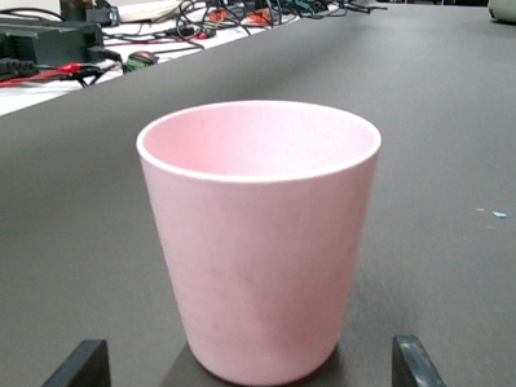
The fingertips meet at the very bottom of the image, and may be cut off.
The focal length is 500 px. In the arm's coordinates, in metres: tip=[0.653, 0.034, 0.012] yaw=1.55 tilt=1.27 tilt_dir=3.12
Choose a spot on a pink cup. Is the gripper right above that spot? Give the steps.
Pink cup: pixel (260, 184)
Going straight down, the gripper lands at: (254, 373)
Gap right in the image ~ 0.004 m
Gap up in the image ~ -0.012 m (as if seen from straight overhead; perspective puts the point's pixel above the landing spot)
Image right, in the arm's axes = (cos(yaw), sin(yaw)) = (cos(1.55), sin(1.55)) = (0.021, 1.000)
Image up, in the arm's axes = (-sin(yaw), cos(yaw)) = (-1.000, 0.021)
Move = gap right * image right + gap up * image up = 0.004 * (0.021, 1.000) + (-0.012) * (-1.000, 0.021) = (0.012, 0.004) m
Goal = tip + move = (0.653, 0.034) + (0.012, 0.004) = (0.665, 0.038) m
Length of the move = sqrt(0.012**2 + 0.004**2) = 0.013 m
Lined up (within 0.02 m)? 0.013 < 0.02, so yes
